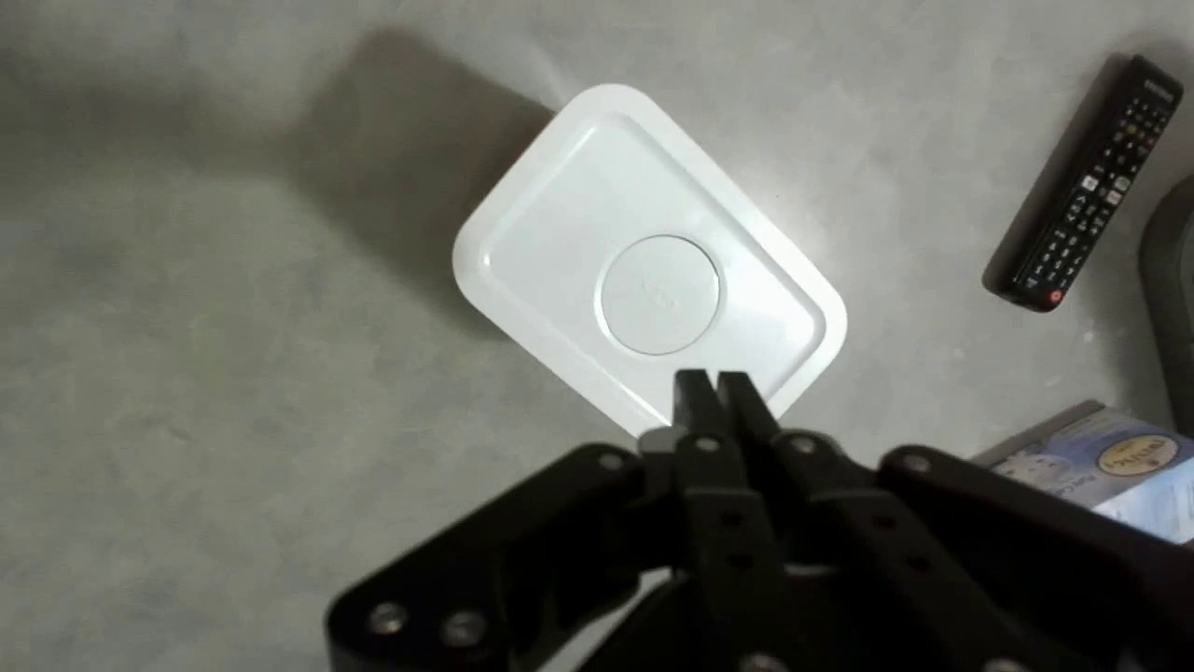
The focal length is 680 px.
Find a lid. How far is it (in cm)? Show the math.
Position in the image: (560, 253)
Opposite edges: (565, 382), (739, 188)
Size in the image = √((739 − 565)² + (382 − 188)²) = 261 px
Real size ≈ 10.6 cm
Depth = focal length × real size / size in the image = 680 × 10.6 / 261 = 27.6 cm
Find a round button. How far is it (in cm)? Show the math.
Position in the image: (659, 294)
Opposite edges: (660, 235), (660, 355)
Size in the image = 355 − 235 = 120 px
Real size ≈ 5.0 cm
Depth = focal length × real size / size in the image = 680 × 5.0 / 120 = 28.3 cm
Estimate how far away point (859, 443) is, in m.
0.52
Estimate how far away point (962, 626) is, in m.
0.07
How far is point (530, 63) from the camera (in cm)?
39.8
